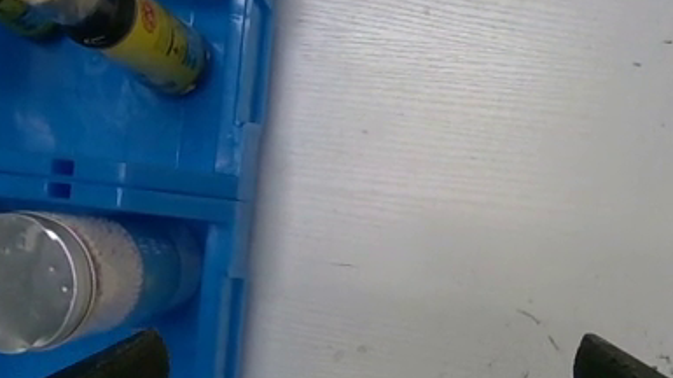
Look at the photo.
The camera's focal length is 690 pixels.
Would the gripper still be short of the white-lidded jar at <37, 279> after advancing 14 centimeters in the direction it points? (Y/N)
N
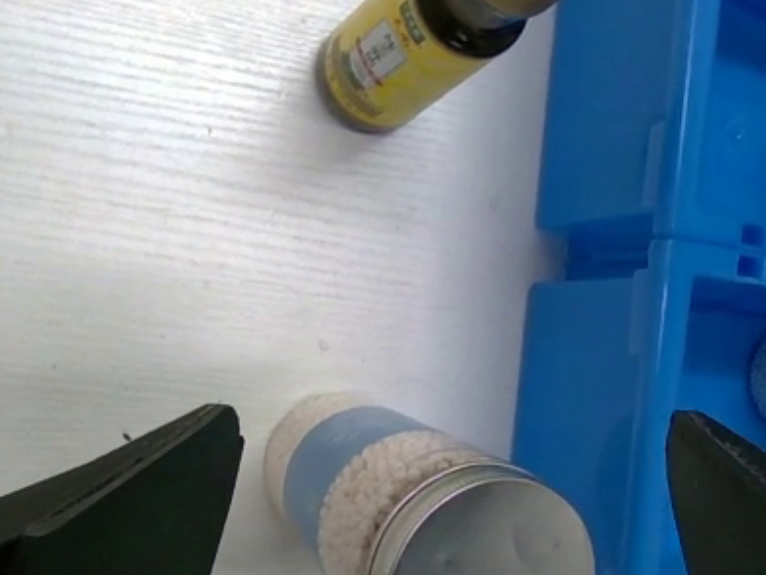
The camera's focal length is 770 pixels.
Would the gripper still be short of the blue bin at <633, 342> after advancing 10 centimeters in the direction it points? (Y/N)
N
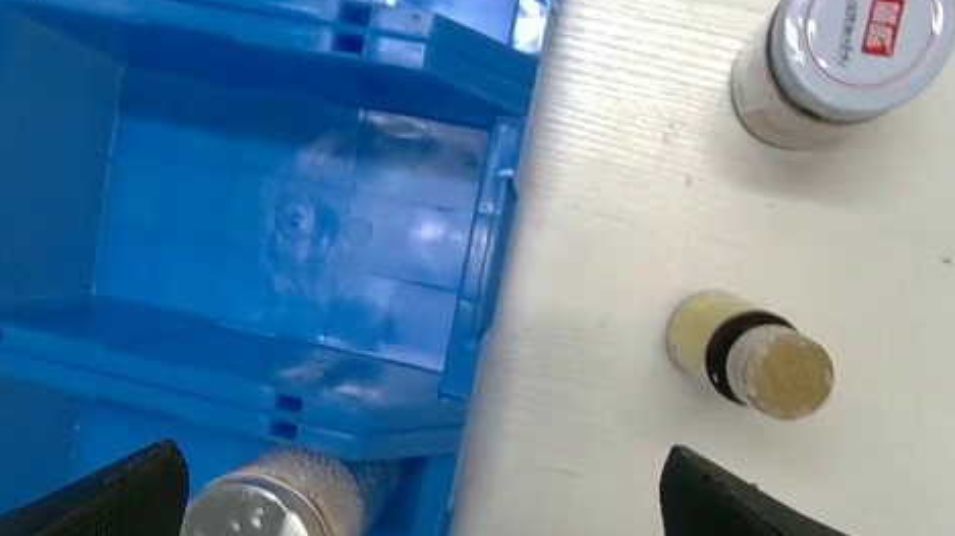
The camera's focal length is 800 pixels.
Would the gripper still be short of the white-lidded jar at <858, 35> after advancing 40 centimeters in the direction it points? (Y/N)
N
